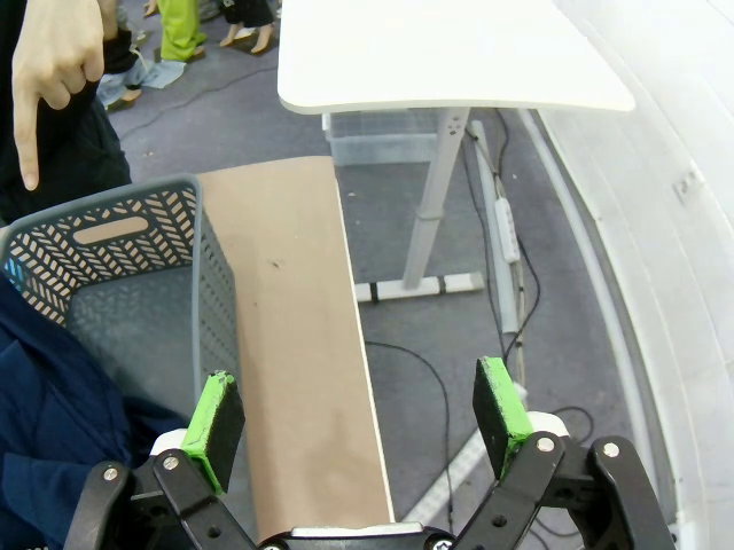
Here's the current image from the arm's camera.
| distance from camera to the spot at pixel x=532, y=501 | 8 centimeters |
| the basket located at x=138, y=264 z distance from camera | 40 centimeters |
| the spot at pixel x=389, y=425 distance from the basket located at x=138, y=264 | 77 centimeters |
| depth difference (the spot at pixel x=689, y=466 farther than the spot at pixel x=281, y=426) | 47 centimeters |
